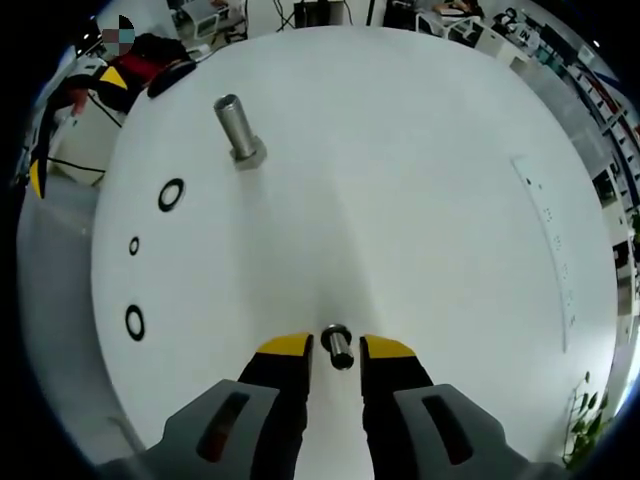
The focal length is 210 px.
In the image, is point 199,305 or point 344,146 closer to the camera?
point 199,305

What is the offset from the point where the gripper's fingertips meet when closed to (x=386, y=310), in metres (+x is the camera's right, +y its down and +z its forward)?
(0.037, -0.016, 0.012)

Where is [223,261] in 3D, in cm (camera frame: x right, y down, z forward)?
(-7.8, 1.3, 14.5)

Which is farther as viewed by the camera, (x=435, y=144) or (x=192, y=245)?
(x=435, y=144)

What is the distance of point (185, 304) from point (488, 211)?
280 millimetres

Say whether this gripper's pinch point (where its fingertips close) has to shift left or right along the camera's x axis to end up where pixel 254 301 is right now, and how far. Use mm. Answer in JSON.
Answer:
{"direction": "left", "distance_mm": 55}

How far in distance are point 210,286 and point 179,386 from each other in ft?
0.33

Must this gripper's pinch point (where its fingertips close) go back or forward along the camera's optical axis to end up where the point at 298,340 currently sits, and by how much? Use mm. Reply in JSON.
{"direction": "back", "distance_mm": 35}

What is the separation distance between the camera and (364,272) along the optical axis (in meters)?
0.14

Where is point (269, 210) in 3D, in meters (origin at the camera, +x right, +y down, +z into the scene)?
(-0.044, -0.026, 0.156)

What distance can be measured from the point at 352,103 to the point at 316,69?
0.10m

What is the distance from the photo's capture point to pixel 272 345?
0.08 metres

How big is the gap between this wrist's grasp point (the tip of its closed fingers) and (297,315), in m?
0.03

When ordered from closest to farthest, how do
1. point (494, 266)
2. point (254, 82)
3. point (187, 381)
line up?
point (187, 381) → point (494, 266) → point (254, 82)

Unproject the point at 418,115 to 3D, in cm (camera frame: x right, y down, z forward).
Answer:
(10.2, -14.5, 19.1)

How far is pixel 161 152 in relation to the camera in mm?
176

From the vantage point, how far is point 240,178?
16.4 centimetres

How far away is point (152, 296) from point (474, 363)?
0.922 feet

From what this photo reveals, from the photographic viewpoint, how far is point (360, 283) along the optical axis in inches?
5.62

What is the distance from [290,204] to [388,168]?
0.09 metres

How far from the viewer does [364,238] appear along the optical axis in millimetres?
151

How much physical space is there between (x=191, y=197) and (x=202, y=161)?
40 mm

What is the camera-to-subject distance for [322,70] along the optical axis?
0.700 ft

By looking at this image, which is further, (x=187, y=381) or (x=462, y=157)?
(x=462, y=157)

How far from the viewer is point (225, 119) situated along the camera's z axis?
0.379ft

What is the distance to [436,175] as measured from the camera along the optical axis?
0.17m

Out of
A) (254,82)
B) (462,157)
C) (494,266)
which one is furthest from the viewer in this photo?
(254,82)
